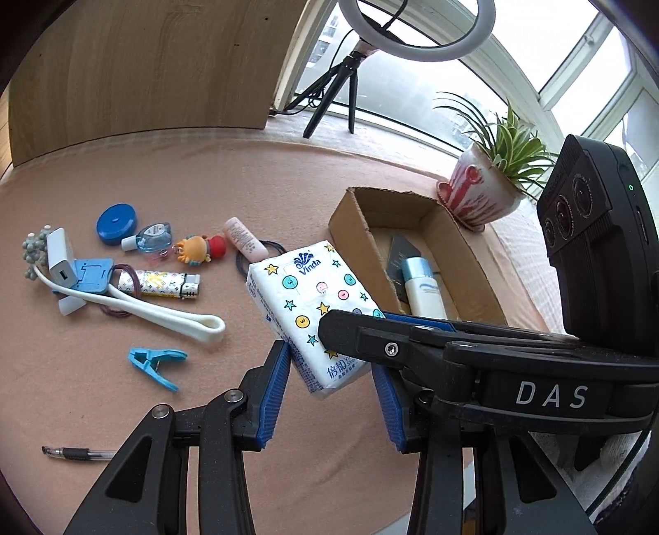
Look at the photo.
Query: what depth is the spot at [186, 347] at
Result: Approximately 17.9 centimeters
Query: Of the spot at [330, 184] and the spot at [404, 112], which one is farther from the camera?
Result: The spot at [404, 112]
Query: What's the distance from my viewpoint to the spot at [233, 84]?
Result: Approximately 28.9 centimeters
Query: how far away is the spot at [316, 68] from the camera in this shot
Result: Approximately 40.6 centimeters
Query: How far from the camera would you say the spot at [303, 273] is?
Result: Approximately 12.3 centimeters
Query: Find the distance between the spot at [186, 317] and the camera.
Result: Approximately 17.8 centimeters
